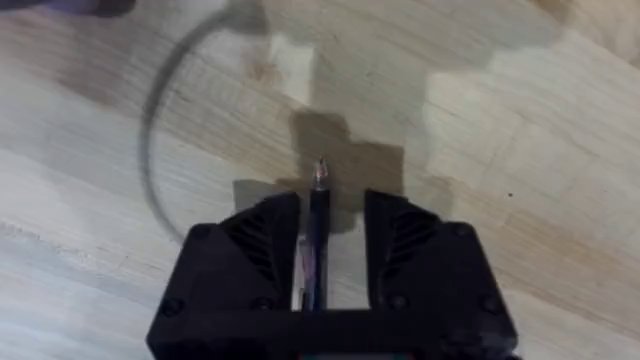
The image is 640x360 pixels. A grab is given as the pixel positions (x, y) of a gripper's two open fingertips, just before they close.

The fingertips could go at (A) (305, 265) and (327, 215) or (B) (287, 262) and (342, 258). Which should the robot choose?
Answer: B

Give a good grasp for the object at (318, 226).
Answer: [[285, 239], [346, 242]]

